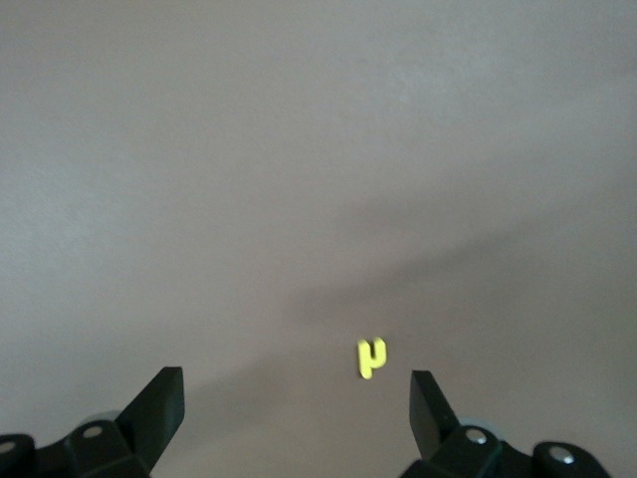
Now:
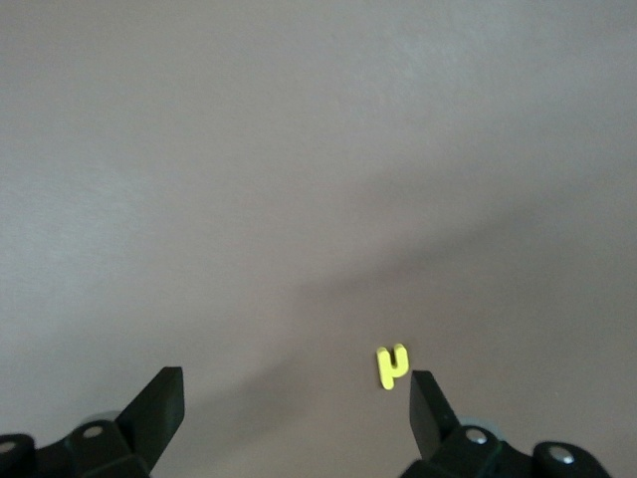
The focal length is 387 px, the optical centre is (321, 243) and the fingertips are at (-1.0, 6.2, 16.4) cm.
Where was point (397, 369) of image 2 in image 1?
[375, 360]
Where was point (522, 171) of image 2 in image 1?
[501, 197]
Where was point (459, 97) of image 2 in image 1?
[445, 122]
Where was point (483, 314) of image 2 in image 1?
[456, 318]
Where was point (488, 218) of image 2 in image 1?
[468, 237]
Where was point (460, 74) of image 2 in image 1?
[447, 103]
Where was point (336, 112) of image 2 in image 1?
[337, 126]
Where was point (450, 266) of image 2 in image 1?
[430, 275]
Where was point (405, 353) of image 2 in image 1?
[384, 346]
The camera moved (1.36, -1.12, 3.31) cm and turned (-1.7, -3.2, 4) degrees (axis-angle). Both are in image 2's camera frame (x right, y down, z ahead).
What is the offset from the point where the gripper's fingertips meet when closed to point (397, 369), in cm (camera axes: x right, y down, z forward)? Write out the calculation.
Match in image 1: (375, 360)
Lens distortion: small
With the camera's turn undone = (375, 360) rotated by (1.7, 3.2, -4) degrees = (404, 344)
Shift in y = 344 − 369 = -25 px
Pixels from centre = 344 − 243 = 101 px
Depth = (focal length × move down − pixels from centre × move ahead) / shift = (387 × (-1.12) − 101 × 3.31) / (-25) = (-433.44 − 334.31) / (-25) = -767.75 / (-25) = 30.7 cm
Right of the camera = (x − centre x) × depth / focal length = (397 − 321) × 30.7 / 387 = 6.0 cm
Down from the camera = (y − centre y) × depth / focal length = (369 − 243) × 30.7 / 387 = 10.0 cm
From the fingertips = (right, down, depth) − fingertips = (6.0, 10.0, 30.7) − (-1.0, 6.2, 16.4) = (7.0, 3.8, 14.3) cm
Would closing now pinch that exact spot? no
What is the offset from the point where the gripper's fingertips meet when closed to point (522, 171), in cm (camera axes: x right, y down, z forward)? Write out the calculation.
Match in image 1: (501, 197)
Lens distortion: small
With the camera's turn undone = (501, 197) rotated by (1.7, 3.2, -4) degrees = (525, 170)
Shift in x = 525 − 522 = 3 px, too small to triangulate
Estimated depth ≈ 31.5 cm
Right of the camera = (x − centre x) × depth / focal length = (522 − 321) × 31.5 / 387 = 16.4 cm
Down from the camera = (y − centre y) × depth / focal length = (171 − 243) × 31.5 / 387 = -5.9 cm
From the fingertips = (right, down, depth) − fingertips = (16.4, -5.9, 31.5) − (-1.0, 6.2, 16.4) = (17.4, -12.1, 15.1) cm
Would closing now pinch that exact spot? no
